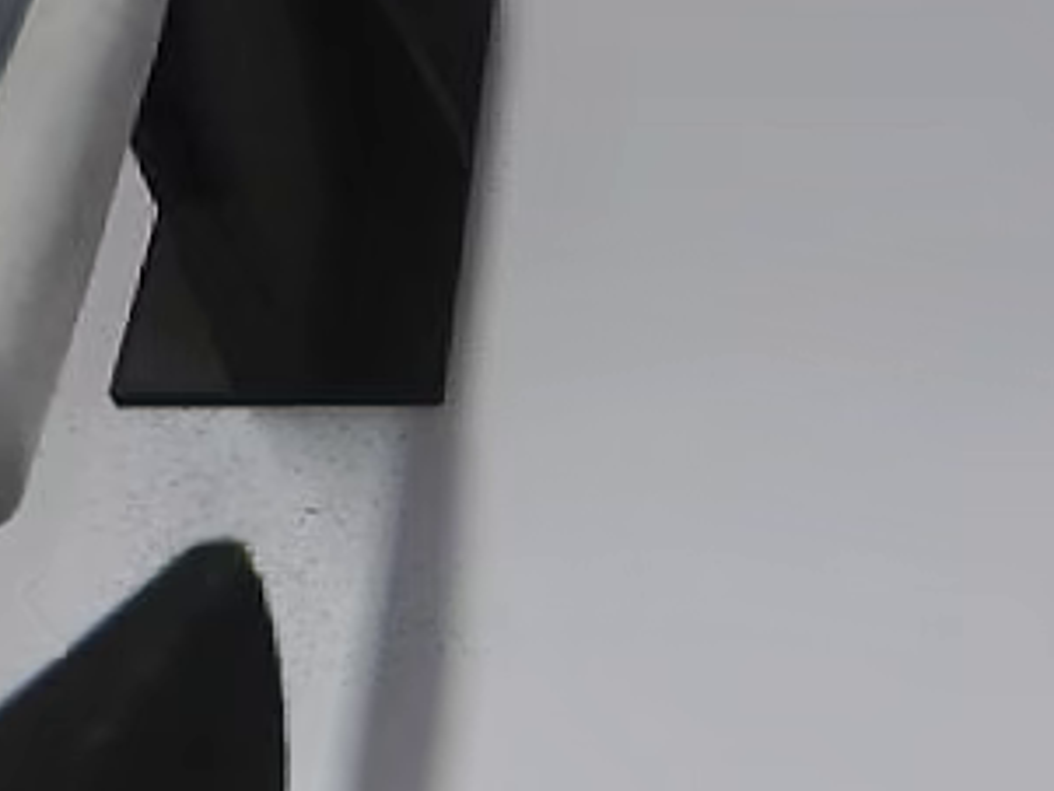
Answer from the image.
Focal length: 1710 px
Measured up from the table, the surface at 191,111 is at 0.099 m.
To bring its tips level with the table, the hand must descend 0.234 m.
